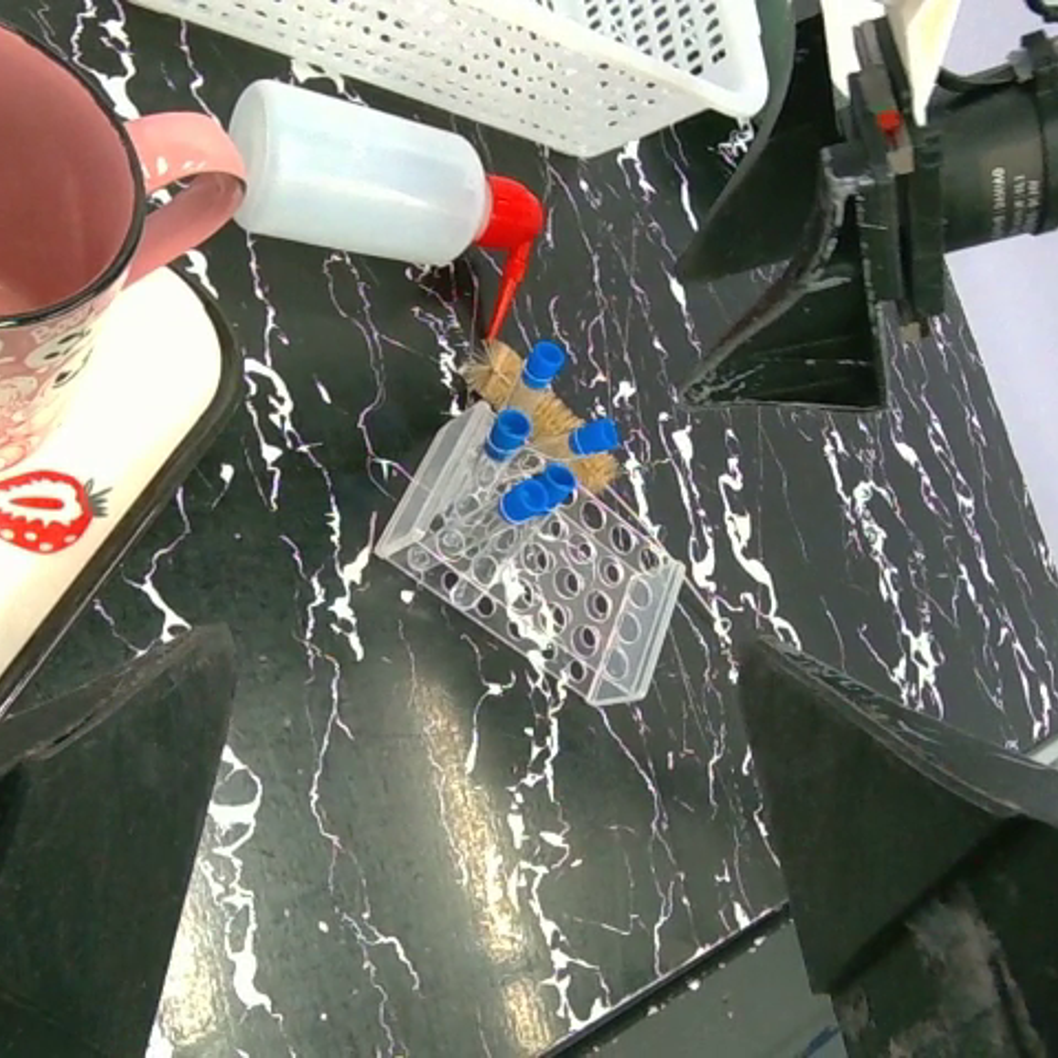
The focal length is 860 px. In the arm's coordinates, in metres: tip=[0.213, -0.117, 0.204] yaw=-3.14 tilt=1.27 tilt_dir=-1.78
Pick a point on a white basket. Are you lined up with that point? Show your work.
White basket: pixel (583, 78)
Going straight down, the gripper lands at: (186, 742)
Error right in the image: about 0.123 m
Error up in the image: about 0.312 m
Image right, in the arm's axes = (cos(yaw), sin(yaw)) = (cos(-3.14), sin(-3.14)) = (-1.000, -0.002)
Image up, in the arm's axes = (-sin(yaw), cos(yaw)) = (0.002, -1.000)
Move = error right * image right + error up * image up = 0.123 * (-1.000, -0.002) + 0.312 * (0.002, -1.000) = (-0.122, -0.312) m
Target = tip + move = (0.213, -0.117) + (-0.122, -0.312) = (0.091, -0.429) m
Distance to move = sqrt((-0.122)^2 + (-0.312)^2) = 0.335 m
Lined up (within 0.02 m)? 0.335 >= 0.02, so no
